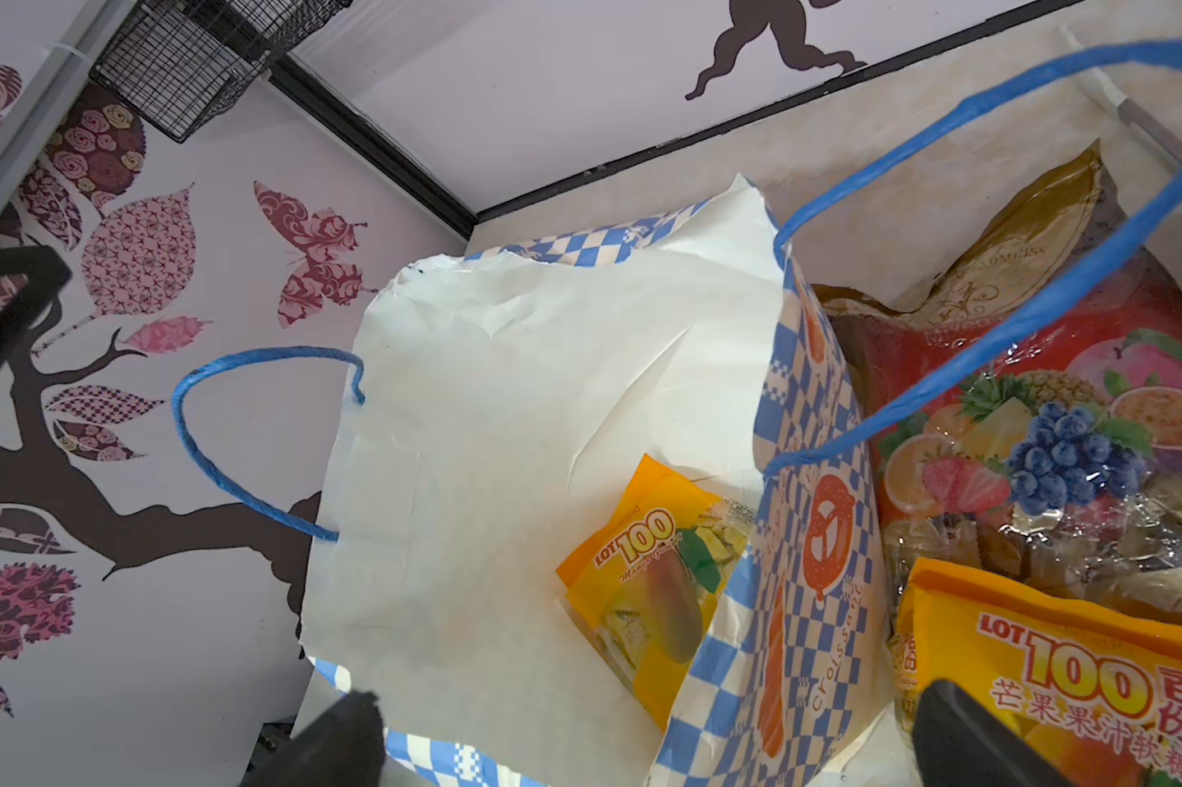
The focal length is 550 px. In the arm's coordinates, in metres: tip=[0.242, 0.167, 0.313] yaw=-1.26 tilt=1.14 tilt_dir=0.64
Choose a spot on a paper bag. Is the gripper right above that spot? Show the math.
Paper bag: pixel (547, 443)
Going straight down, the gripper lands at: (953, 752)
Gap right in the image ≈ -0.224 m
Gap up in the image ≈ 0.200 m
Image right, in the arm's axes = (cos(yaw), sin(yaw)) = (cos(-1.26), sin(-1.26)) = (0.306, -0.952)
Image up, in the arm's axes = (-sin(yaw), cos(yaw)) = (0.952, 0.306)
Move = gap right · image right + gap up · image up = -0.224 · (0.306, -0.952) + 0.200 · (0.952, 0.306) = (0.122, 0.274) m
Goal = tip + move = (0.242, 0.167) + (0.122, 0.274) = (0.364, 0.441) m
Distance to move = √(0.122² + 0.274²) = 0.300 m
Lined up (within 0.02 m)? 0.300 ≥ 0.02, so no
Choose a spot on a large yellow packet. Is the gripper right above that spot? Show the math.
Large yellow packet: pixel (1093, 725)
Going straight down, the gripper lands at: (953, 752)
Gap right in the image ≈ 0.066 m
Gap up in the image ≈ 0.005 m
Image right, in the arm's axes = (cos(yaw), sin(yaw)) = (cos(-1.26), sin(-1.26)) = (0.306, -0.952)
Image up, in the arm's axes = (-sin(yaw), cos(yaw)) = (0.952, 0.306)
Move = gap right · image right + gap up · image up = 0.066 · (0.306, -0.952) + 0.005 · (0.952, 0.306) = (0.025, -0.061) m
Goal = tip + move = (0.242, 0.167) + (0.025, -0.061) = (0.267, 0.106) m
Distance to move = √(0.025² + (-0.061)²) = 0.066 m
Lined up (within 0.02 m)? 0.066 ≥ 0.02, so no
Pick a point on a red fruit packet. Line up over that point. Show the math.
Red fruit packet: pixel (1077, 409)
Going straight down, the gripper lands at: (953, 752)
Gap right in the image ≈ 0.107 m
Gap up in the image ≈ 0.138 m
Image right, in the arm's axes = (cos(yaw), sin(yaw)) = (cos(-1.26), sin(-1.26)) = (0.306, -0.952)
Image up, in the arm's axes = (-sin(yaw), cos(yaw)) = (0.952, 0.306)
Move = gap right · image right + gap up · image up = 0.107 · (0.306, -0.952) + 0.138 · (0.952, 0.306) = (0.164, -0.060) m
Goal = tip + move = (0.242, 0.167) + (0.164, -0.060) = (0.406, 0.107) m
Distance to move = √(0.164² + (-0.060)²) = 0.175 m
Already lined up (within 0.02 m)? 0.175 ≥ 0.02, so no
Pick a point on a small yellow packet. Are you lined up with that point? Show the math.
Small yellow packet: pixel (650, 581)
Going straight down, the gripper lands at: (953, 752)
Gap right in the image ≈ -0.163 m
Gap up in the image ≈ 0.101 m
Image right, in the arm's axes = (cos(yaw), sin(yaw)) = (cos(-1.26), sin(-1.26)) = (0.306, -0.952)
Image up, in the arm's axes = (-sin(yaw), cos(yaw)) = (0.952, 0.306)
Move = gap right · image right + gap up · image up = -0.163 · (0.306, -0.952) + 0.101 · (0.952, 0.306) = (0.046, 0.186) m
Goal = tip + move = (0.242, 0.167) + (0.046, 0.186) = (0.288, 0.353) m
Distance to move = √(0.046² + 0.186²) = 0.192 m
Lined up (within 0.02 m)? 0.192 ≥ 0.02, so no
